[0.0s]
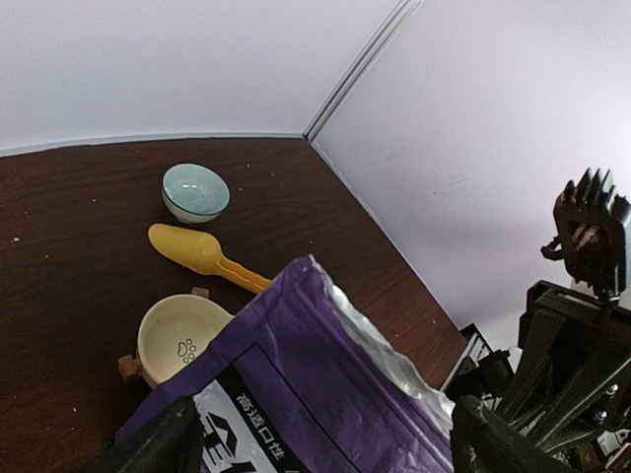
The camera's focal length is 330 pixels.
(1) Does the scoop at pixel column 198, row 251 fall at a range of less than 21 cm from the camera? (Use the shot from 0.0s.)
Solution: No
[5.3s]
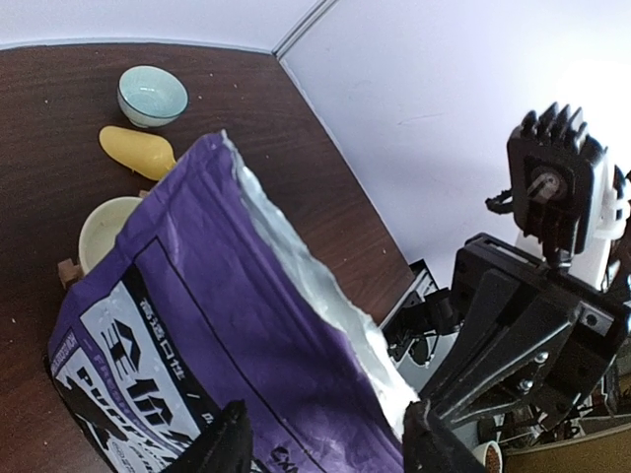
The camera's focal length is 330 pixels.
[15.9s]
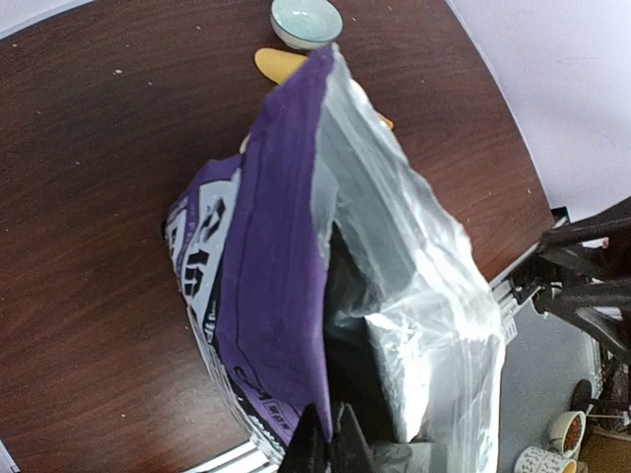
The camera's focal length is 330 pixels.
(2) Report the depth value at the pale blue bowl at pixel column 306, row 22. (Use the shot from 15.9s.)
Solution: Its depth is about 43.8 cm.
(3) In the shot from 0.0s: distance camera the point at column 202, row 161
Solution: It's roughly 61.4 cm from the lens.
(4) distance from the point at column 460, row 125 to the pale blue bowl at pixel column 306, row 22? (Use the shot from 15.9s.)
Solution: My estimate is 33.6 cm.
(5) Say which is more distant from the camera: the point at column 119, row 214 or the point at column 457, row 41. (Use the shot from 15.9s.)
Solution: My answer is the point at column 457, row 41.
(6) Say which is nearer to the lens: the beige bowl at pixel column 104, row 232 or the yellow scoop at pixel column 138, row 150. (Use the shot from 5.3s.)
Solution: The beige bowl is closest.
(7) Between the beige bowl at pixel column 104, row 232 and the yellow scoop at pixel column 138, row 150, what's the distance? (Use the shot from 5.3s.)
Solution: Roughly 13.3 cm.
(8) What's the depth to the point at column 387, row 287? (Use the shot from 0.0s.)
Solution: 69.6 cm from the camera.
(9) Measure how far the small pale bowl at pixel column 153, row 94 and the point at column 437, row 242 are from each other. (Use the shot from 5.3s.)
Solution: Best guess: 70.4 cm.
